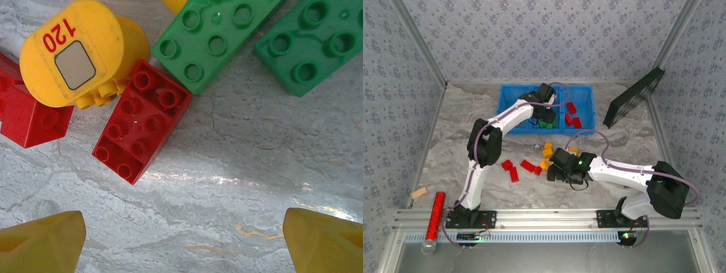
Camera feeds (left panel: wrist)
Is the gripper going to be short of the red brick near (x=141, y=121) even after moving 2.6cm in the direction it points?
(A) Yes
(B) No
Answer: (A) Yes
Is the red brick near (x=141, y=121) leftwards compared to the claw?
(A) No
(B) Yes
Answer: (B) Yes
Teleop check: in the wrist view, should I jog up or down to line up with the red brick near (x=141, y=121), and how far?
(A) up by 3cm
(B) down by 3cm
Answer: (A) up by 3cm
